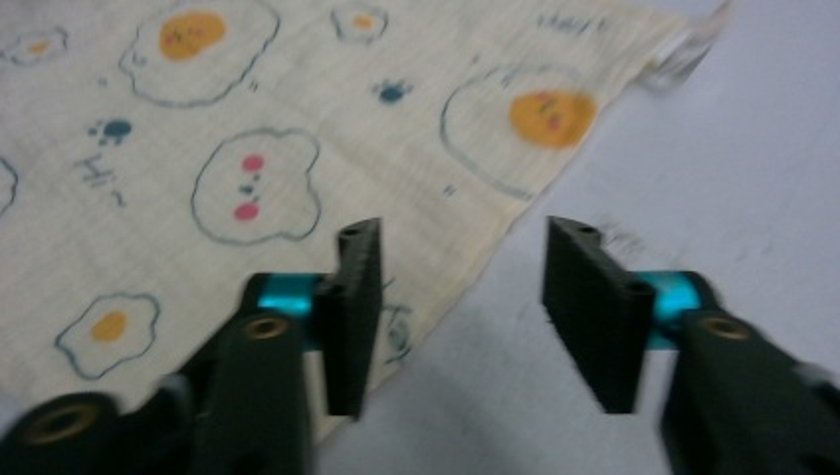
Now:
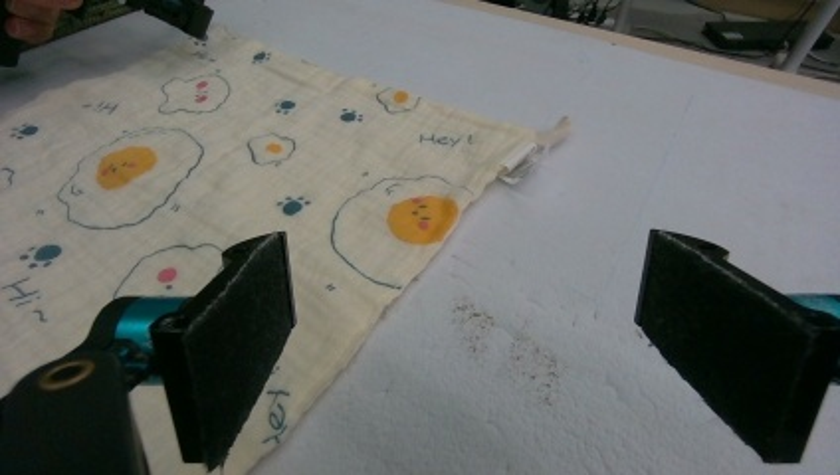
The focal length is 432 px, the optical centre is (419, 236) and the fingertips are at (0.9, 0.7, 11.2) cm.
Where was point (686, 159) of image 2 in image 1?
out of view
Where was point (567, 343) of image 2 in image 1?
[734, 278]
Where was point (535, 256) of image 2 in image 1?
[691, 171]
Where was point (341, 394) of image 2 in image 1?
[467, 316]
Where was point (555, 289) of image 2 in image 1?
[716, 214]
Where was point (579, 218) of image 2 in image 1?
[744, 130]
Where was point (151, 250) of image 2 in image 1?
[232, 133]
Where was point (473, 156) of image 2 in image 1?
[607, 45]
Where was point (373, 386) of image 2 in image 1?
[503, 310]
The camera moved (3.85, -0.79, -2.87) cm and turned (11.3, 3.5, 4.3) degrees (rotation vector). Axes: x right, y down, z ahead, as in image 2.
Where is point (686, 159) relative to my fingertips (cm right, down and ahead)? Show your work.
Match in image 1: out of view, so can't triangulate
Depth by eye ≈ 24.7 cm
Right of the camera ≈ 15.4 cm
Down from the camera ≈ -4.5 cm
Offset = (right, down, depth) - fingertips = (15.4, -4.5, 24.7) - (0.9, 0.7, 11.2) = (14.5, -5.2, 13.5) cm
Between the fingers? no
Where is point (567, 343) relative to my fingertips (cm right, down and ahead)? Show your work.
Match in image 1: (734, 278)
Lens distortion: small
Corrected for the turn = (734, 278) rotated by (-11.3, -3.5, -4.3) degrees = (710, 340)
Parallax in x = 710 - 567 = 143 px
Pixels from centre = 710 - 419 = 291 px
Depth = (focal length * move right - pixels from centre * move ahead) / parallax = (432 * 3.85 - 291 * (-2.87)) / 143 = (1663.2 - (-835.17)) / 143 = 2498.37 / 143 = 17.5 cm
Right of the camera = (x - centre x) * depth / focal length = (567 - 419) * 17.5 / 432 = 6.0 cm
Down from the camera = (y - centre y) * depth / focal length = (343 - 236) * 17.5 / 432 = 4.3 cm
Offset = (right, down, depth) - fingertips = (6.0, 4.3, 17.5) - (0.9, 0.7, 11.2) = (5.1, 3.6, 6.3) cm
Between the fingers? no
